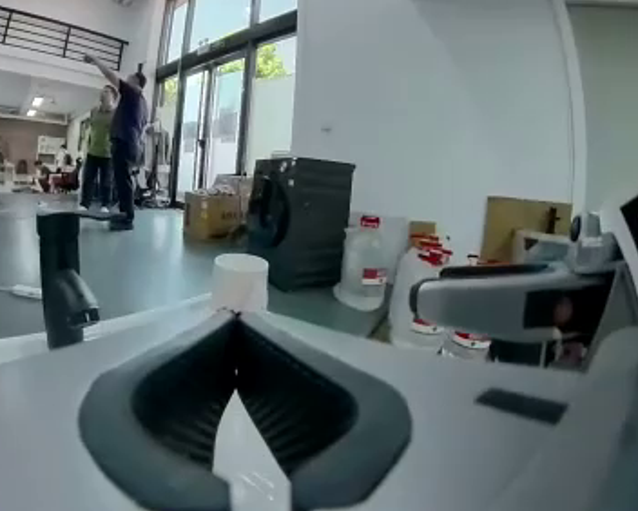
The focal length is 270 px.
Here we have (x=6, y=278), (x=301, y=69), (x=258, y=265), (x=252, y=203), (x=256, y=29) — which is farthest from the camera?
(x=256, y=29)

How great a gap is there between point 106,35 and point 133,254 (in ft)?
17.766

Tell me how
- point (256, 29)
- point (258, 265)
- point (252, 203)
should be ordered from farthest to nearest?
point (256, 29) > point (252, 203) > point (258, 265)

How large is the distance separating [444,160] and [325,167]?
97.0cm

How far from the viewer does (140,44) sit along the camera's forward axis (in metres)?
3.461

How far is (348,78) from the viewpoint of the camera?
7.029ft

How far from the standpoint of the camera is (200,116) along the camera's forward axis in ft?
11.059

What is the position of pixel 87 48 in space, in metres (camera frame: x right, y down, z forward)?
(-4.347, -3.957, 3.026)

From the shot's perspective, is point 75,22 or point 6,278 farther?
point 75,22

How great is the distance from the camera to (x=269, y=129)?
2996mm

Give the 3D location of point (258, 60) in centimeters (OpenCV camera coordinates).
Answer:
(-65.4, -247.0, 286.5)

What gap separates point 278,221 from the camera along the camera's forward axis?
5.530 ft

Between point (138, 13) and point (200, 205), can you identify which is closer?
point (200, 205)

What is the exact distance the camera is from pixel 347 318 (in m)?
1.554

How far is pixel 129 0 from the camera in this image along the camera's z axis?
10.324ft

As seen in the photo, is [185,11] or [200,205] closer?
[200,205]

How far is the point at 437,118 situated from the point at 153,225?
118.96 inches

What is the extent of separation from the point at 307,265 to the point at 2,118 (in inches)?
332.24

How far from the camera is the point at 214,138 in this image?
11.036ft

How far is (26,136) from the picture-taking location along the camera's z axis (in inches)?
158.70

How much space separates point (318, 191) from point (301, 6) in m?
2.166

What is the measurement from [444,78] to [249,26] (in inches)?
103.23

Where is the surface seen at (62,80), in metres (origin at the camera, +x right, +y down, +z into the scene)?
(-4.549, -3.039, 2.826)
